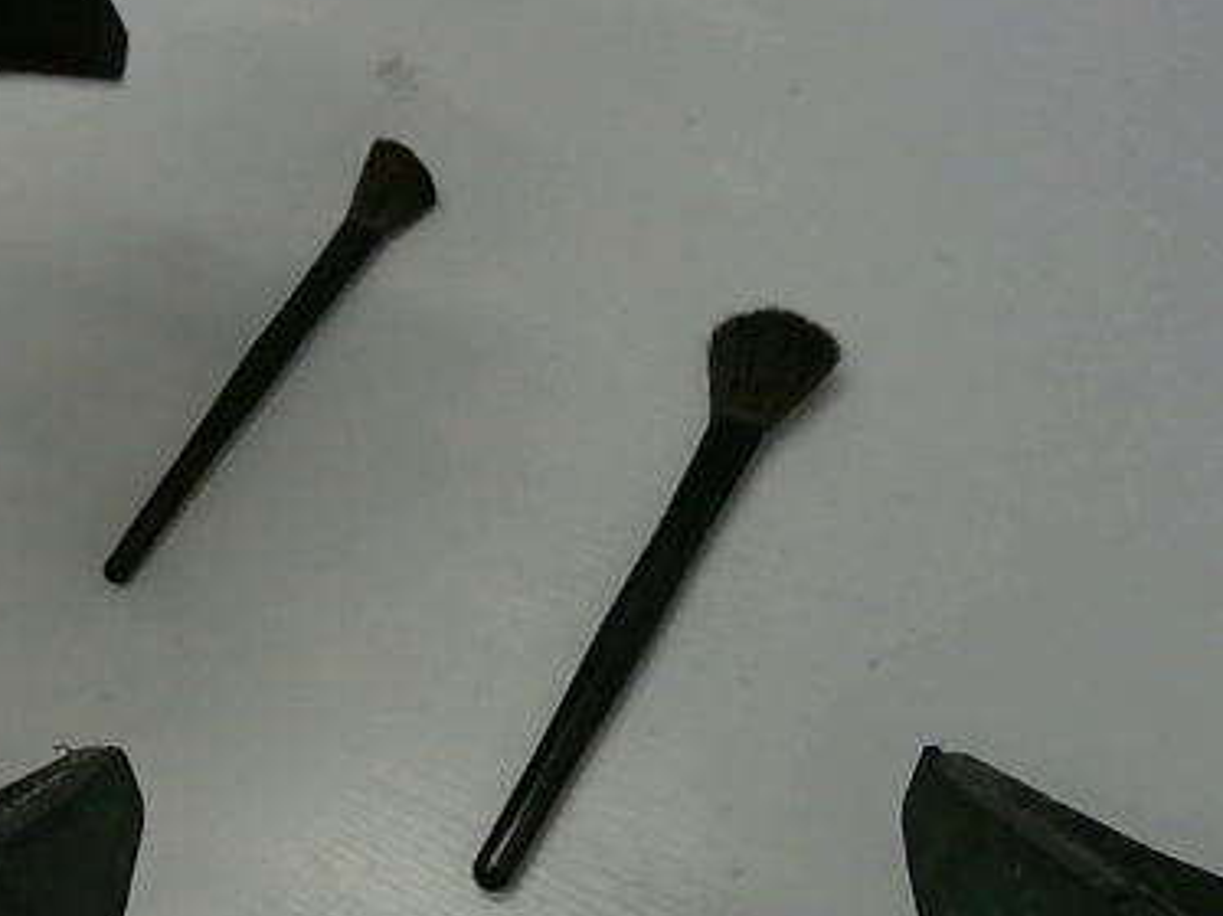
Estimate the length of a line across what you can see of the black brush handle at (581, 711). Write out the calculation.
Physical size ≈ 15.1 cm
Opposite edges: (484, 889), (742, 422)
Apparent size = sqrt((742 - 484)^2 + (889 - 422)^2) = 534 px
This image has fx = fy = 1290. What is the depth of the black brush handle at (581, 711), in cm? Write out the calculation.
Depth = focal length * physical size / apparent size = 1290 * 15.1 / 534 = 36.5 cm
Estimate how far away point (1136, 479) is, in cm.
36.3
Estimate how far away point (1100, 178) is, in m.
0.41
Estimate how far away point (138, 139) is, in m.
0.45
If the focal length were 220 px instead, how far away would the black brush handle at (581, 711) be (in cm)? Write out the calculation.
Depth = focal length * physical size / apparent size = 220 * 15.1 / 534 = 6.2 cm
